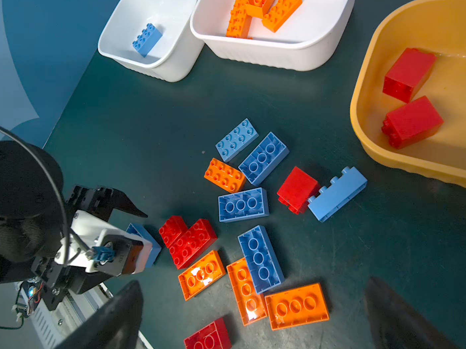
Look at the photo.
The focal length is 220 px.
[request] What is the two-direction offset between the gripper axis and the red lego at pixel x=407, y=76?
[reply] right by 17.7 cm, then up by 6.5 cm
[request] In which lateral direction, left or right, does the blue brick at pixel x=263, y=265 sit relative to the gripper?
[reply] right
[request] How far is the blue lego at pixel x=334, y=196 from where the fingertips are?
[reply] approx. 17.8 cm
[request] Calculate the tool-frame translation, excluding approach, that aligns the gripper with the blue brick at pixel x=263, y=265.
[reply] right by 2.0 cm, then down by 12.7 cm
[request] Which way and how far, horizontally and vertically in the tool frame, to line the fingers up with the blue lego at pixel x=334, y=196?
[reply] right by 9.5 cm, then down by 4.3 cm
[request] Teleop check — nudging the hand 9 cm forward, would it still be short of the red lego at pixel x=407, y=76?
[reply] yes
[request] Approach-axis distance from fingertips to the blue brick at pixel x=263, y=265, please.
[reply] approx. 13.1 cm
